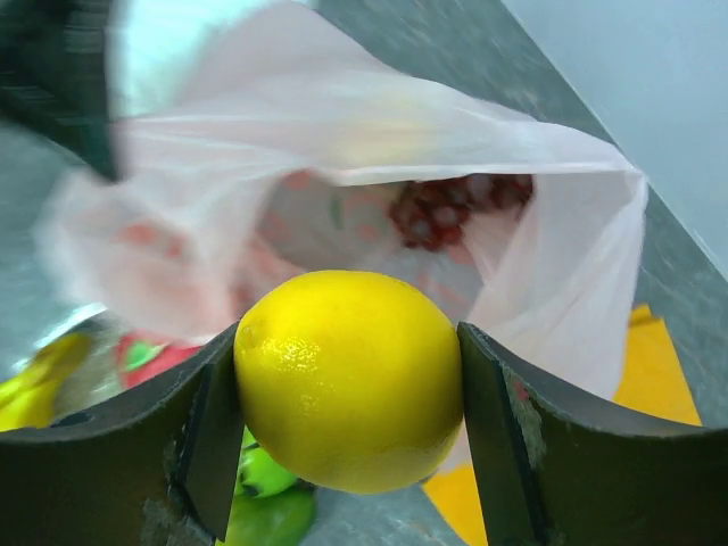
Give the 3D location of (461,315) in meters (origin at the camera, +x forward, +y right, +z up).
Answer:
(0.445, 0.099, -0.042)

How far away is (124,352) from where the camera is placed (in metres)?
0.310

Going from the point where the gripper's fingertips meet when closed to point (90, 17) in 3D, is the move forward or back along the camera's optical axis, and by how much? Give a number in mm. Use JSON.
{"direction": "forward", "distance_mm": 40}

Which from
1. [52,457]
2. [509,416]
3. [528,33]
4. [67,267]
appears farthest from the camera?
[528,33]

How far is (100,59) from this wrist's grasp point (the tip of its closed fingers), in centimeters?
17.6

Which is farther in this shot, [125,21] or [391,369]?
[125,21]

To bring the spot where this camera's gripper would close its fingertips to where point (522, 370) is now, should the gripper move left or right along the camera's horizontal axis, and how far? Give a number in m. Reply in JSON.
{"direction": "right", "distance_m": 0.038}

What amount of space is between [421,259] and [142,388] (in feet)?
1.212

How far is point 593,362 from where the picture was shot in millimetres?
373

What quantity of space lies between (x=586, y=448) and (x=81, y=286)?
25.6 cm

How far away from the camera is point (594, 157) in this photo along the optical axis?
31.0cm

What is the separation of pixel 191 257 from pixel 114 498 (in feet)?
0.701

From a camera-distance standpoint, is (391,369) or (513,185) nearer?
(391,369)

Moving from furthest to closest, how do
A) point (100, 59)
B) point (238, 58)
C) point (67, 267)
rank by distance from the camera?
point (238, 58)
point (67, 267)
point (100, 59)

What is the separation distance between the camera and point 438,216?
0.440 m

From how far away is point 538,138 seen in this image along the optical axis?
0.977ft

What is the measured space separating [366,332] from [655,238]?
0.489 m

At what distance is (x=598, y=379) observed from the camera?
37.5 centimetres

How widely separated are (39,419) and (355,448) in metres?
0.341

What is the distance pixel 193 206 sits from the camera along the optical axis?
254 mm

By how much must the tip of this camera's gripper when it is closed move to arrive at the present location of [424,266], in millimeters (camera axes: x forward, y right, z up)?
(295, 65, 28)

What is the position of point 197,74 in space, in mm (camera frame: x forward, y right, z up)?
(396, -148, 179)

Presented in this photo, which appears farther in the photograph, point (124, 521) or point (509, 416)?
point (509, 416)

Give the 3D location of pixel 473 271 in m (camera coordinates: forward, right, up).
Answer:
(0.451, 0.113, 0.003)

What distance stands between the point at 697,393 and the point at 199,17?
2.060ft

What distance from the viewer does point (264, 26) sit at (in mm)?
419

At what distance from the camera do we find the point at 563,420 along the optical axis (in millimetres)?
72
